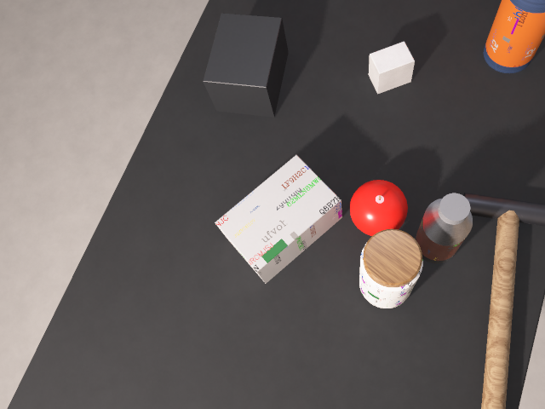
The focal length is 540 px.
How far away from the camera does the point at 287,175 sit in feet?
2.171

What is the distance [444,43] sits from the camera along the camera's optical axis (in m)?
0.772

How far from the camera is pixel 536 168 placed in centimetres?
69.2

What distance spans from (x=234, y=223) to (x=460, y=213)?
10.16 inches

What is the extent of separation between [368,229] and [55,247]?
1.347 meters

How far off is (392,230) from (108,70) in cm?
163.2

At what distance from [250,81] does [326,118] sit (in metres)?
0.124

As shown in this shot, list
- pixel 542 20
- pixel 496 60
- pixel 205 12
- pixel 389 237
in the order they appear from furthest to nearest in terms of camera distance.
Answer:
pixel 205 12, pixel 496 60, pixel 542 20, pixel 389 237

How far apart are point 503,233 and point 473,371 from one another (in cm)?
16.6

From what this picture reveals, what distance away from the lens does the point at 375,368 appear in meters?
0.637

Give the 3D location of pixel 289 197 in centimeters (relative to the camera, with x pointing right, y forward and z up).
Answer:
(2.0, 65.2, 0.9)

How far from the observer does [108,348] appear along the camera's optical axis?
0.689m

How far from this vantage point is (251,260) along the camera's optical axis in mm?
632

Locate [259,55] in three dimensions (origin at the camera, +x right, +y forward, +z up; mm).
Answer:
(-17, 713, 195)

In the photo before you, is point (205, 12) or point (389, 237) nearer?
point (389, 237)

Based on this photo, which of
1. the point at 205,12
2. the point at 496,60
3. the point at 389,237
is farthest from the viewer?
the point at 205,12

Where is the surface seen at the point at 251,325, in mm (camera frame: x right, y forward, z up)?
(-26, 674, -150)

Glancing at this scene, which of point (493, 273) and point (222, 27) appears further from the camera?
point (222, 27)

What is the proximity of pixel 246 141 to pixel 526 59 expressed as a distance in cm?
39.1

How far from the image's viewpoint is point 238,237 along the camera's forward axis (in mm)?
644

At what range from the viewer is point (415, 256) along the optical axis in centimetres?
54.0

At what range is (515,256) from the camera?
63.8 cm

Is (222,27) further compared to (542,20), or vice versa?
(222,27)
